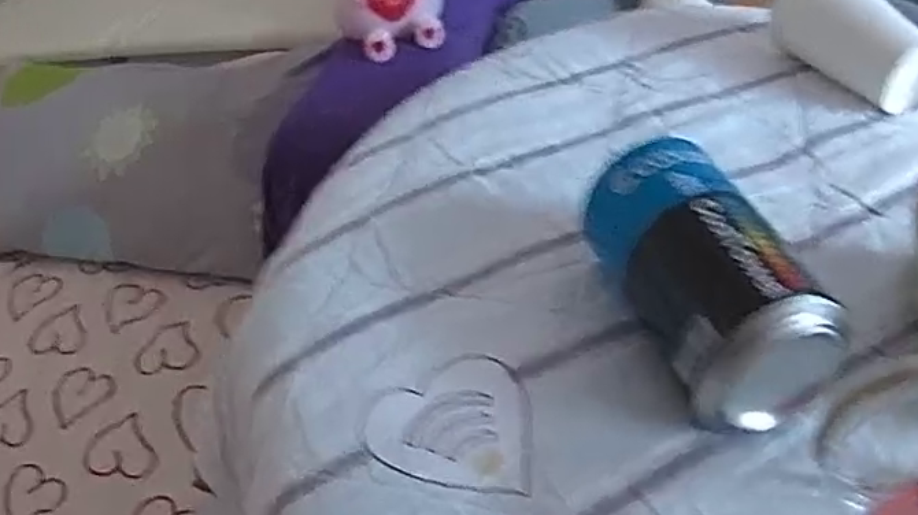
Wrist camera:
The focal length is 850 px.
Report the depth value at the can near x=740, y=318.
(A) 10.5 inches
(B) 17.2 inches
A
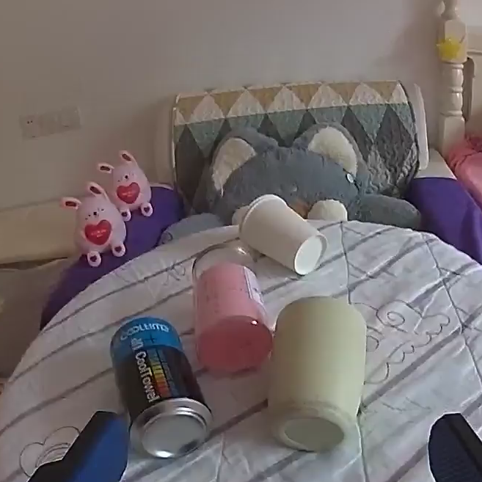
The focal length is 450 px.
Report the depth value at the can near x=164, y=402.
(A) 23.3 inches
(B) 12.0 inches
B
